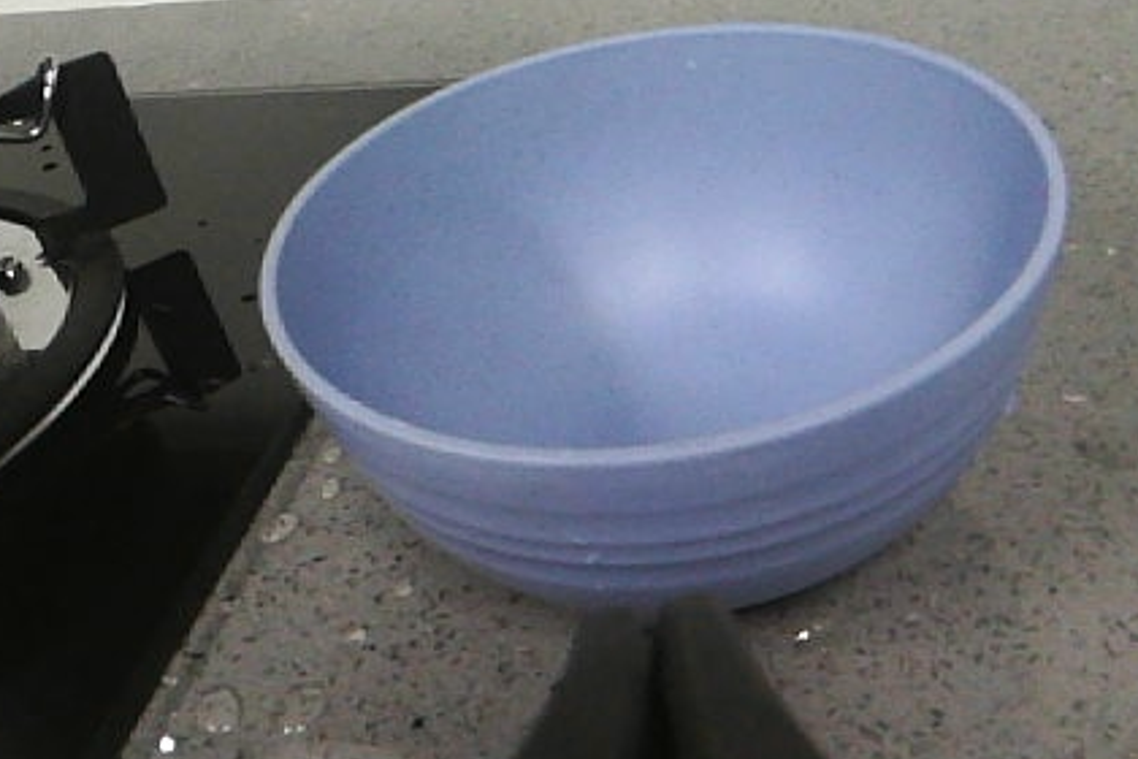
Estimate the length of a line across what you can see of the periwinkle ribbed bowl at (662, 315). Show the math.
Physical size ≈ 12.9 cm
Edge pixels: (266, 315), (1036, 315)
Apparent size = 1036 − 266 = 770 px
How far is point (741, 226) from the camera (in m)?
0.318
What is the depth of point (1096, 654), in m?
0.242
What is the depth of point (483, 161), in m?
0.300
